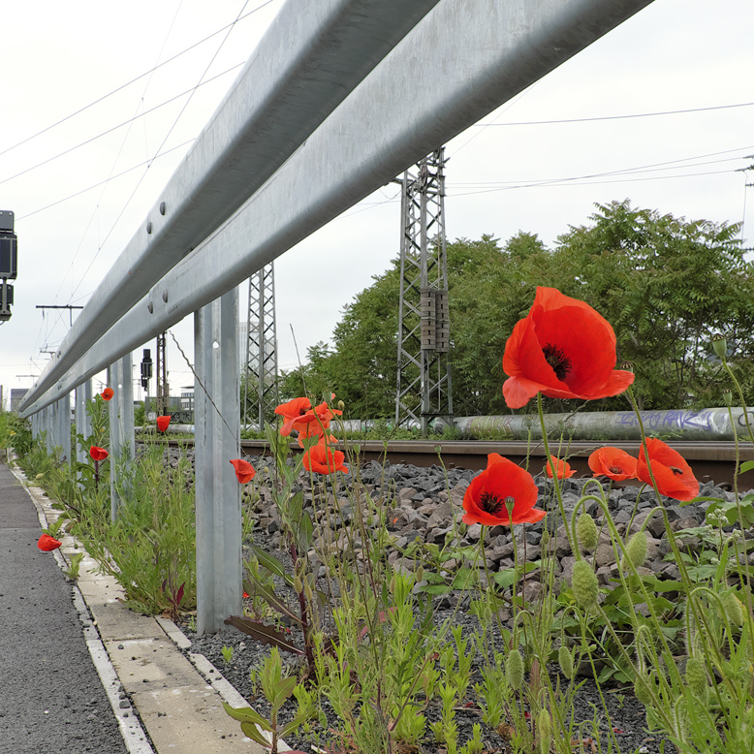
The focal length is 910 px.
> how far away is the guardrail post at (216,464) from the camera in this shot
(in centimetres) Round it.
Roughly 192 cm.
